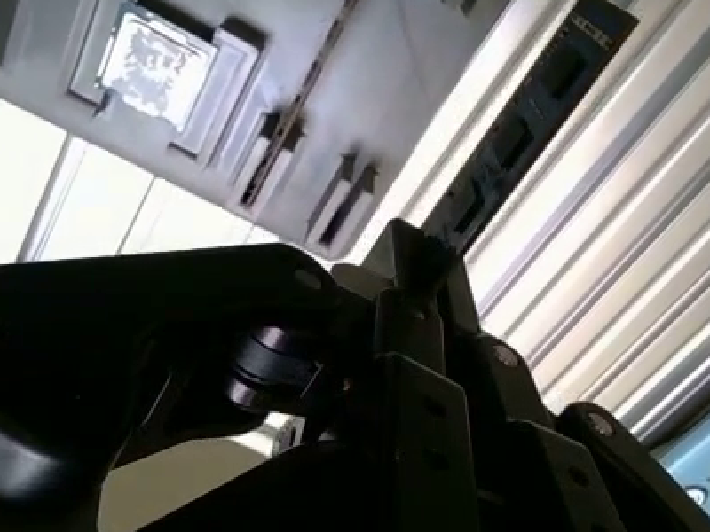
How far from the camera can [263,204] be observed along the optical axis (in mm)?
288

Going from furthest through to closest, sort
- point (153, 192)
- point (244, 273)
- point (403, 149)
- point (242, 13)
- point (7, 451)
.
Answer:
point (153, 192) → point (403, 149) → point (242, 13) → point (244, 273) → point (7, 451)

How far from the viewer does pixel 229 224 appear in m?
0.325

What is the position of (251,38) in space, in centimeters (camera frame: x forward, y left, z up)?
(27.6, 4.0, 8.8)

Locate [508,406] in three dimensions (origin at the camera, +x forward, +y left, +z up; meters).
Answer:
(0.105, -0.023, -0.021)

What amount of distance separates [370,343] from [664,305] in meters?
0.269

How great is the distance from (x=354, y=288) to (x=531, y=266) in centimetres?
22.0

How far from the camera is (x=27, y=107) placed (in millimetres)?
296

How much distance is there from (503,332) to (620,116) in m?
0.117

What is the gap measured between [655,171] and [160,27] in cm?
21.1

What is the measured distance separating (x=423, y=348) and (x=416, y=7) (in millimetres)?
195

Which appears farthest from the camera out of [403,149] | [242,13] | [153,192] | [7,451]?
[153,192]

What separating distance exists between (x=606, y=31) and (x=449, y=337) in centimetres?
5.9

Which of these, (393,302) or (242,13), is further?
(242,13)

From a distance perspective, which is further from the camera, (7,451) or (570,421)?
(570,421)

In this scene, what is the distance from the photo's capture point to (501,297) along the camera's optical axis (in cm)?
33.6

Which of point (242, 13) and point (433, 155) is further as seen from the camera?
point (433, 155)

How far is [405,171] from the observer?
0.305 metres

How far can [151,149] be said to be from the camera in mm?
299

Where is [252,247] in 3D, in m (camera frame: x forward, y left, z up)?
(0.109, 0.016, 0.003)

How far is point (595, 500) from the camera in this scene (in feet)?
0.274

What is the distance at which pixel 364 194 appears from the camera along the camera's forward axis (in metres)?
0.284

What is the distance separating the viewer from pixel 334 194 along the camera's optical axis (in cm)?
28.5
